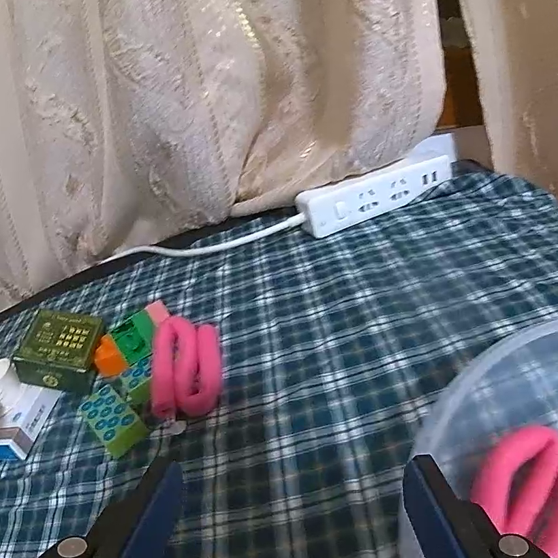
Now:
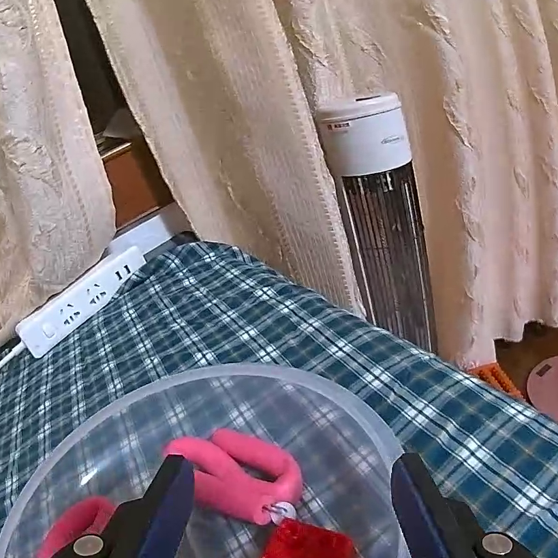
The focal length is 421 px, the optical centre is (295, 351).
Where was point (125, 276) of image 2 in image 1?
[430, 182]
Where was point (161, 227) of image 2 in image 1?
[451, 147]
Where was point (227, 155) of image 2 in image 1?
[541, 101]
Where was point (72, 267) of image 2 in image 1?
[388, 152]
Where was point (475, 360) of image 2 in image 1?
out of view
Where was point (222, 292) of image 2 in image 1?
out of view
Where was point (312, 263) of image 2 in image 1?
out of view
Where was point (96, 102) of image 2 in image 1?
out of view
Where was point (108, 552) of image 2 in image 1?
on the gripper
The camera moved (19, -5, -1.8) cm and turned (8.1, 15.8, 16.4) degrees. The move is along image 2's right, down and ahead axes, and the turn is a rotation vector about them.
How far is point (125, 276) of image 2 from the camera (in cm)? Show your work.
Same point in image 1: (430, 182)
Lens distortion: too large to triangulate
Depth by eye: about 49.1 cm
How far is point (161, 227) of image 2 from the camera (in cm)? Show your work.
Same point in image 1: (451, 147)
Lens distortion: too large to triangulate
Depth by eye: about 58.9 cm
